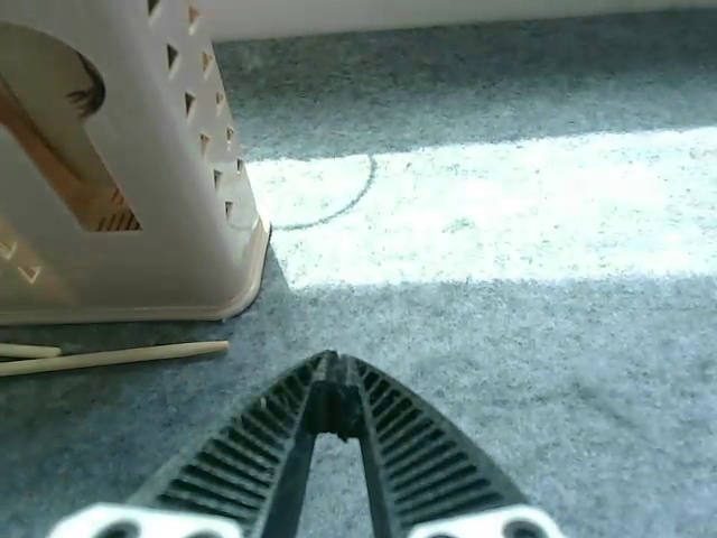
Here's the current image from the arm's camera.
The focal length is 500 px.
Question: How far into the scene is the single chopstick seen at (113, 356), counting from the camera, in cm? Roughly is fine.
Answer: 21 cm

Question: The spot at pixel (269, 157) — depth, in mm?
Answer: 300 mm

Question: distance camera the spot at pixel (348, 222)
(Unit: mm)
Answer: 262 mm

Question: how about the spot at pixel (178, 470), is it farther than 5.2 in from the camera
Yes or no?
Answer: no

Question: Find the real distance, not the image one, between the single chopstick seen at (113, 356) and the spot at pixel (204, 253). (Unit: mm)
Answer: 61 mm

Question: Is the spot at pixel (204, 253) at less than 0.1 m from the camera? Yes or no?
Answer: no

